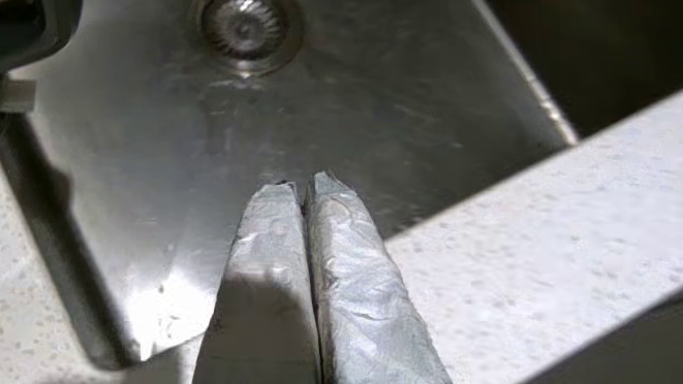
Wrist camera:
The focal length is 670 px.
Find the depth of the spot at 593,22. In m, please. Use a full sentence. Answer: Seen from the camera, the spot at 593,22 lies at a depth of 0.640 metres.
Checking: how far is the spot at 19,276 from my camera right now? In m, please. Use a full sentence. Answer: The camera's distance to the spot at 19,276 comes out to 0.321 metres.
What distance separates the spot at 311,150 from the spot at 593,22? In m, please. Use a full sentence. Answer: The vector from the spot at 311,150 to the spot at 593,22 has a length of 0.269 metres.
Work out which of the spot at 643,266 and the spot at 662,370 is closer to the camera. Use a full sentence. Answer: Looking at the spot at 643,266 and the spot at 662,370, what sits nearer the lens is the spot at 643,266.
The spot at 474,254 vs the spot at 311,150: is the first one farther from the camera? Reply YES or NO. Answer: NO.
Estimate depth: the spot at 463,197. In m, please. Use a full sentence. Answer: Looking through the camera, the spot at 463,197 is about 0.662 metres away.
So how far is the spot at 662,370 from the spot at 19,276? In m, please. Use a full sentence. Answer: A straight line from the spot at 662,370 to the spot at 19,276 would be 0.694 metres long.
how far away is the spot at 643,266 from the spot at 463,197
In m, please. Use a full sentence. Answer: The Euclidean distance from the spot at 463,197 to the spot at 643,266 measures 0.260 metres.
